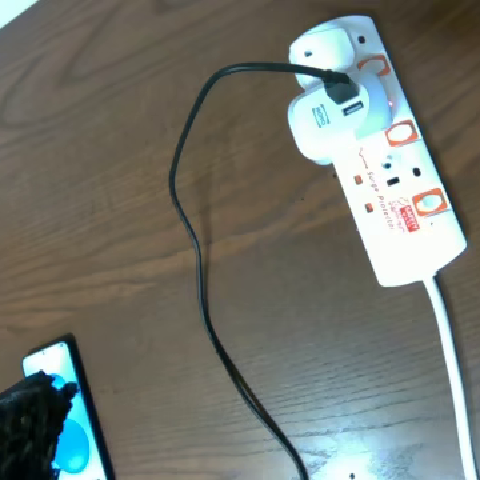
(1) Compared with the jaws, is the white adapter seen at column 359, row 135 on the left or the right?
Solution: I'd say right.
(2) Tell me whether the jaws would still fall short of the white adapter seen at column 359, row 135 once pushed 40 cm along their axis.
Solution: no
